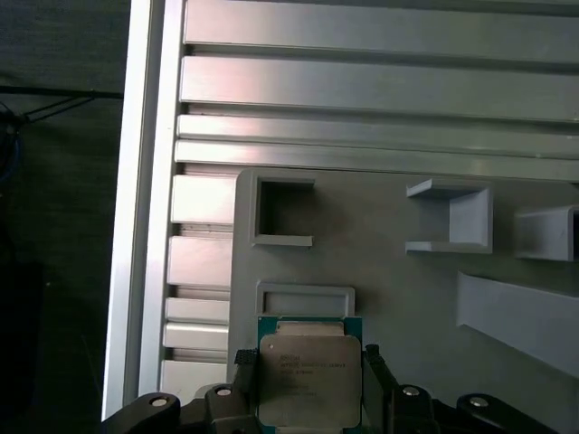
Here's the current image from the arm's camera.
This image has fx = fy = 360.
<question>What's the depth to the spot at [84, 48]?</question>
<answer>113.7 cm.</answer>
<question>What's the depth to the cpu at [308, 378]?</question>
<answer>14.8 cm.</answer>
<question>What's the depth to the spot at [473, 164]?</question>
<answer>23.2 cm.</answer>
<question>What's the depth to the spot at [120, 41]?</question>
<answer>113.7 cm.</answer>
